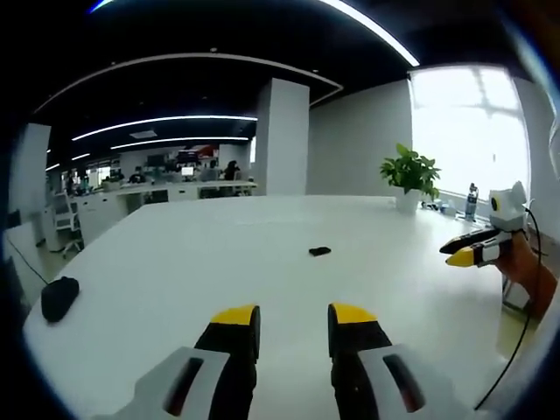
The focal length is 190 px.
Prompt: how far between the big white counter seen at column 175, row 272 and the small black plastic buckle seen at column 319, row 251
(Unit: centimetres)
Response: 25.7

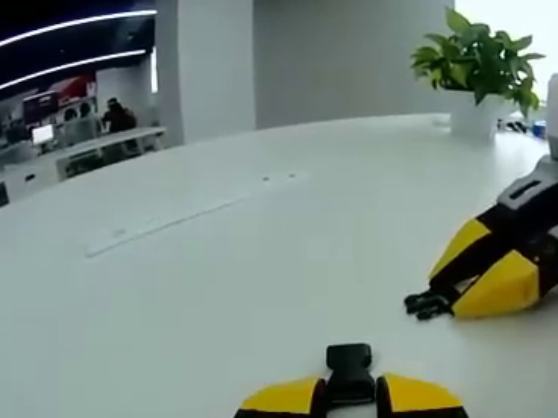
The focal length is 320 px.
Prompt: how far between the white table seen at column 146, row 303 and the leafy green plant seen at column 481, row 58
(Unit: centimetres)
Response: 83.7

